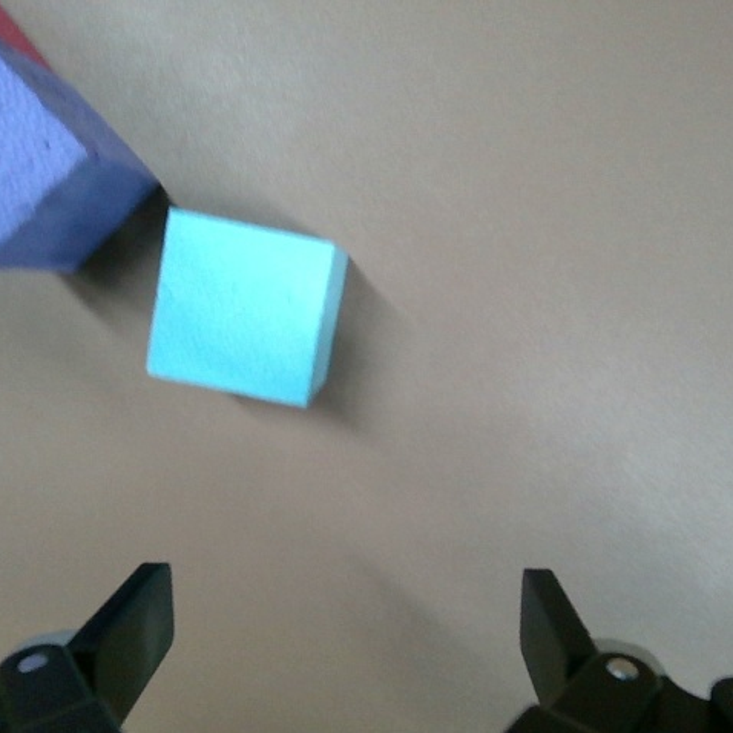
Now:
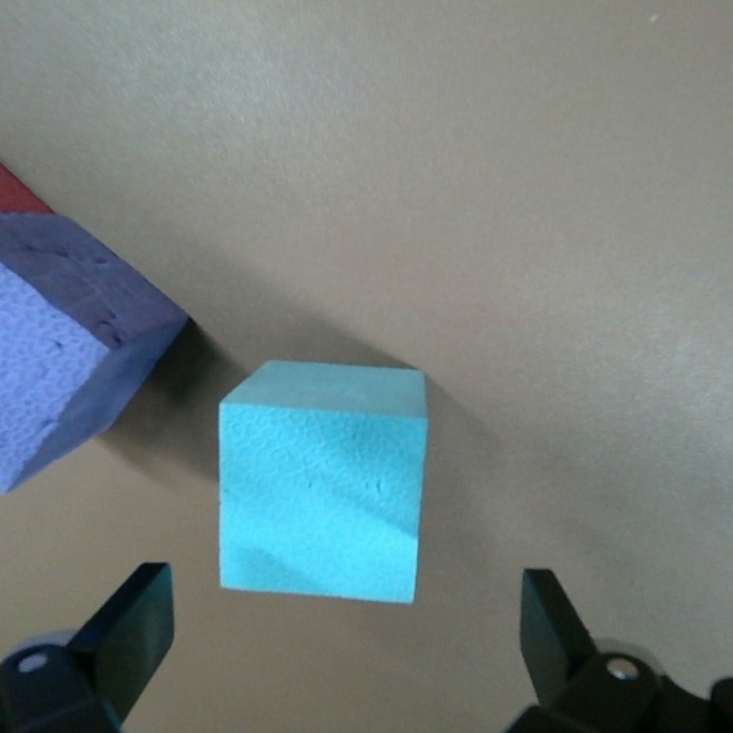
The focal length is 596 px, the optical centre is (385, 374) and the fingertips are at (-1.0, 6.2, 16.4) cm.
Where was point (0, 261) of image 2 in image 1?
[11, 70]
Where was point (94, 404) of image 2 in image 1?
[66, 219]
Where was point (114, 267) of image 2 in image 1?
[101, 125]
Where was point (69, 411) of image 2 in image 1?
[45, 209]
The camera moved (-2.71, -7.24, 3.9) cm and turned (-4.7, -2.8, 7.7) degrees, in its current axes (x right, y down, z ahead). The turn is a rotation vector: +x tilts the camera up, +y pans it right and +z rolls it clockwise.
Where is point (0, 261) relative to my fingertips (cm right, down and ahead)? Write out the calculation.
Same point in image 1: (11, 70)
Lens distortion: small
Without the rotation = (11, 70) rotated by (4.7, 2.8, -7.7) degrees = (-5, 69)
Disparity in y = 69 - 261 = -192 px
Pixels from centre = 69 - 374 = -305 px
Depth = (focal length * move down - pixels from centre * move ahead) / disparity = (596 * (-7.24) - (-305) * 3.9) / (-192) = (-4315.04 - (-1189.5)) / (-192) = -3125.54 / (-192) = 16.3 cm
Right of the camera = (x - centre x) * depth / focal length = (0 - 385) * 16.3 / 596 = -10.5 cm
Down from the camera = (y - centre y) * depth / focal length = (261 - 374) * 16.3 / 596 = -3.1 cm
Offset = (right, down, depth) - fingertips = (-10.5, -3.1, 16.3) - (-1.0, 6.2, 16.4) = (-9.5, -9.3, -0.1) cm
Between the fingers? no
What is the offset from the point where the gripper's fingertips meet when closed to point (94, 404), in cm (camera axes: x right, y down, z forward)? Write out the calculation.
Same point in image 1: (66, 219)
Lens distortion: small
Without the rotation = (66, 219) rotated by (4.7, 2.8, -7.7) degrees = (75, 213)
Disparity in y = 213 - 404 = -191 px
Pixels from centre = 213 - 374 = -161 px
Depth = (focal length * move down - pixels from centre * move ahead) / disparity = (596 * (-7.24) - (-161) * 3.9) / (-191) = (-4315.04 - (-627.9)) / (-191) = -3687.14 / (-191) = 19.3 cm
Right of the camera = (x - centre x) * depth / focal length = (94 - 385) * 19.3 / 596 = -9.4 cm
Down from the camera = (y - centre y) * depth / focal length = (404 - 374) * 19.3 / 596 = 1.0 cm
Offset = (right, down, depth) - fingertips = (-9.4, 1.0, 19.3) - (-1.0, 6.2, 16.4) = (-8.4, -5.2, 2.9) cm
Between the fingers? no
